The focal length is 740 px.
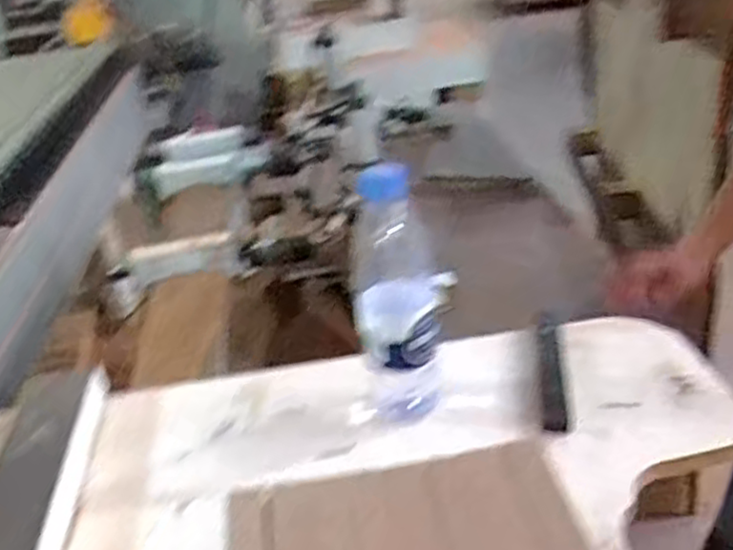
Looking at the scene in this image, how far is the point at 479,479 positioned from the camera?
0.47 m

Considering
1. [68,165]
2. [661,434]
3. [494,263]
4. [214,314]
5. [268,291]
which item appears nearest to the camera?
[661,434]

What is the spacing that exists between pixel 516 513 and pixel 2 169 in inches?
81.03

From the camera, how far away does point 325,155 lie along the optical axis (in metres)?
1.94

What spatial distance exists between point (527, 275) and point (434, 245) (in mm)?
196

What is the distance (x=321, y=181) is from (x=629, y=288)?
3.380 feet

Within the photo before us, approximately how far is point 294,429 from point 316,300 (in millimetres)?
992

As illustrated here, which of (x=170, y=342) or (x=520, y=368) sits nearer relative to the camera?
(x=520, y=368)

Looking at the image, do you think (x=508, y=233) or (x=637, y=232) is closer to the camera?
(x=508, y=233)

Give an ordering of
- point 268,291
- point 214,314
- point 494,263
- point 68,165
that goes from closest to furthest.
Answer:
point 214,314 → point 494,263 → point 268,291 → point 68,165

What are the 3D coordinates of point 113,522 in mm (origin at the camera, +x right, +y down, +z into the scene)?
(-209, 205, 598)

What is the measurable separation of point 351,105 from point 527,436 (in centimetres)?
113.8

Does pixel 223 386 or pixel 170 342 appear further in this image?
pixel 170 342

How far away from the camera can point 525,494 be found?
0.46 metres

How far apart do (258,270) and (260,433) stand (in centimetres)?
96.1

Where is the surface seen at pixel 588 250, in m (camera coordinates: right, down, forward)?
(0.421, -0.046, 1.443)

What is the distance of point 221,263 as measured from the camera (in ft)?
5.24

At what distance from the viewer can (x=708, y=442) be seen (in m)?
0.62

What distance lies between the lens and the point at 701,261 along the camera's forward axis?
1.19 metres

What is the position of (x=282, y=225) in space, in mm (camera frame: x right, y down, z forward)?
(-175, -102, 1551)

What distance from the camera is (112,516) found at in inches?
23.77

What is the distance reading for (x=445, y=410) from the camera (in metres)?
0.68

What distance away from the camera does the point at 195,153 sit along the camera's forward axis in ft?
7.10
